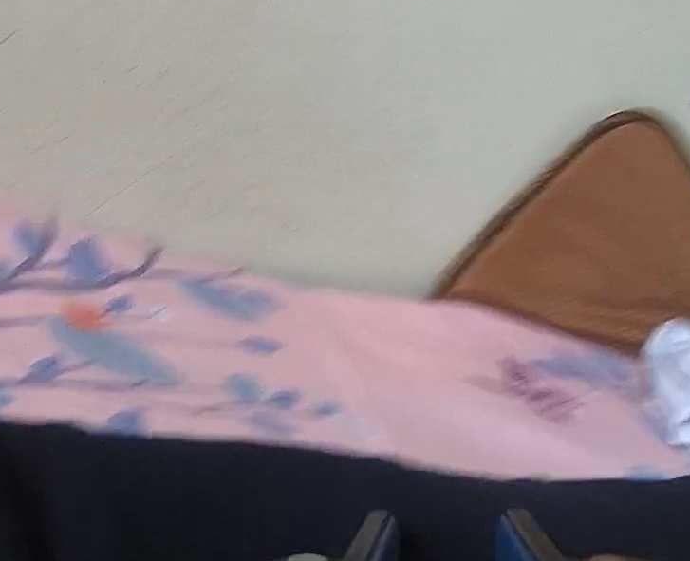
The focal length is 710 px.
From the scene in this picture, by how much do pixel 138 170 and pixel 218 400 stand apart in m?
0.147

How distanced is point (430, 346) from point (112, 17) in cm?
24.7

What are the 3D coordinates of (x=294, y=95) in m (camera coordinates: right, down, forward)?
(-0.029, -0.099, 0.369)

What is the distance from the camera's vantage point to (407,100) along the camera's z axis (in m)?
0.390

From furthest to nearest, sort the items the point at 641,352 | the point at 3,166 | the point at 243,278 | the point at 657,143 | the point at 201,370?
the point at 641,352 > the point at 657,143 > the point at 243,278 > the point at 3,166 > the point at 201,370

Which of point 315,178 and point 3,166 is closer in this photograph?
point 3,166

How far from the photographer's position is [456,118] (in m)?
0.404

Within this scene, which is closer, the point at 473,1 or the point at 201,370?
the point at 201,370

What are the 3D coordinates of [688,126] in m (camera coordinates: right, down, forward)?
(0.246, -0.119, 0.465)

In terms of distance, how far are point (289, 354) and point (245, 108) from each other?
13.1 cm

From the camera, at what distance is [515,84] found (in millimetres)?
406

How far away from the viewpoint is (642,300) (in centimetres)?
50.9

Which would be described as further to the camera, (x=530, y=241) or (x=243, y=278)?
(x=530, y=241)

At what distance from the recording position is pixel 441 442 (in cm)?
30.6

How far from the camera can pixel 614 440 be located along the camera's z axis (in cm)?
36.8

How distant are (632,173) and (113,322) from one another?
0.348 meters

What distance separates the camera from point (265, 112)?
1.206 ft

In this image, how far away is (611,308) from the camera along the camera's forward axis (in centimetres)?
50.0

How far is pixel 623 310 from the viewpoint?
50.6cm

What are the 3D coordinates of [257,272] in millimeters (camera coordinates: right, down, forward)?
(-51, -5, 409)

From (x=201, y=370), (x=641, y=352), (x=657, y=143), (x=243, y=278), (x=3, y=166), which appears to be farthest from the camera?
(x=641, y=352)

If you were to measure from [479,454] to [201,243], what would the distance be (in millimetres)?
191

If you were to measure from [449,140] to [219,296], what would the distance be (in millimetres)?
163
